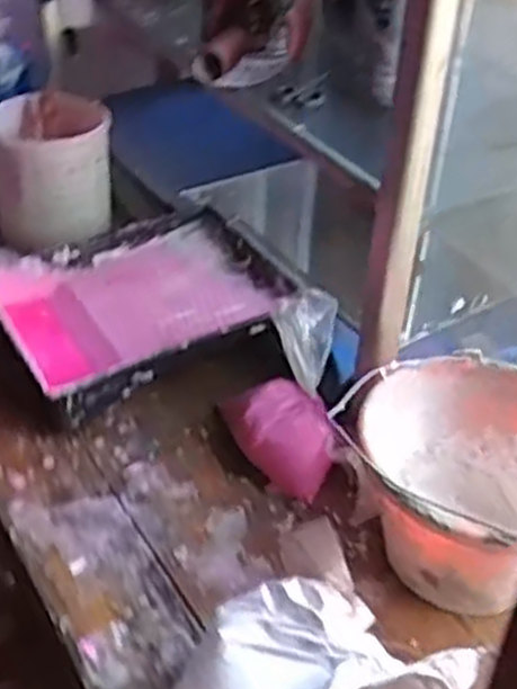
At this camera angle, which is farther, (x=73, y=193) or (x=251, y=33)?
(x=73, y=193)

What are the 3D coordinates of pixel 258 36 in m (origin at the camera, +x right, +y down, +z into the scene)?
(0.000, -0.409, 1.167)

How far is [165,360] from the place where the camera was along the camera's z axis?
1086mm

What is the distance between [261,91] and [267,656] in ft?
2.141

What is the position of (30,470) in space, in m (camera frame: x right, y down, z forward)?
(-0.256, 0.140, 1.016)

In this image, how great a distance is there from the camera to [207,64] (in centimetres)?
111.5

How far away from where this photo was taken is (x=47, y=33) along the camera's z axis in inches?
61.65

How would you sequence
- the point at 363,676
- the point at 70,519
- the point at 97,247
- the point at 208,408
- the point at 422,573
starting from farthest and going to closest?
the point at 97,247 > the point at 208,408 > the point at 70,519 > the point at 422,573 > the point at 363,676

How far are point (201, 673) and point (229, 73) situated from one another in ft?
2.361

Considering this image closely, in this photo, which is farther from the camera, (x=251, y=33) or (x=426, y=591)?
(x=251, y=33)

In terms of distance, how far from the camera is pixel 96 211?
136.0cm

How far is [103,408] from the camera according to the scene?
1057mm

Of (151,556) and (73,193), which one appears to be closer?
(151,556)

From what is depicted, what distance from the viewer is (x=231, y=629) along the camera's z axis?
30.97 inches

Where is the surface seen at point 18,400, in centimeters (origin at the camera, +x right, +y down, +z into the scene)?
(-29.9, 6.9, 112.2)

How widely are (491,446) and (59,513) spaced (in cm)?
47.2

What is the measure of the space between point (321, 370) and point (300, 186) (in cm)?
87.0

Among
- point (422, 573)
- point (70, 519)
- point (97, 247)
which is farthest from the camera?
point (97, 247)

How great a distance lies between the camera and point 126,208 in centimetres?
144.9

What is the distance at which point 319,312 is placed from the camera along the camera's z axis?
1.089m

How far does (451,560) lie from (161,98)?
3.957ft

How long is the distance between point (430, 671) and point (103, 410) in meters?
0.519

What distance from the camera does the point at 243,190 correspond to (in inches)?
78.30
